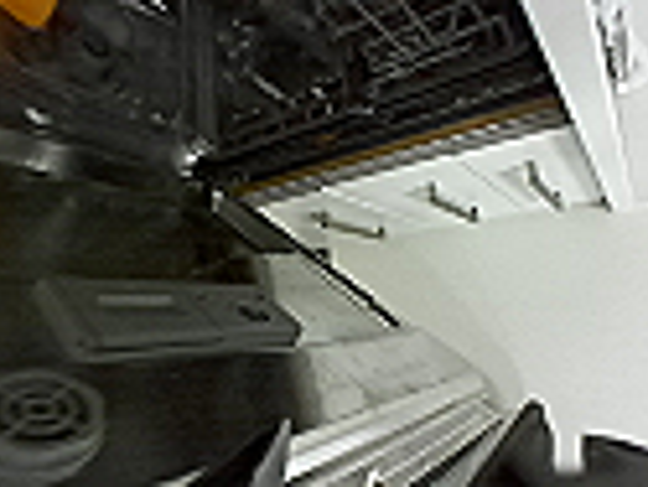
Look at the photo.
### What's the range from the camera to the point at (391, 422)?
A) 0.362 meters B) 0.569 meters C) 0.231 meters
A) 0.362 meters

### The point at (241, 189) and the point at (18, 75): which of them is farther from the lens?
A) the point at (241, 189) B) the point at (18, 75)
A) the point at (241, 189)

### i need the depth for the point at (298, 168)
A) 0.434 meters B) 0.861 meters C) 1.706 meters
B) 0.861 meters

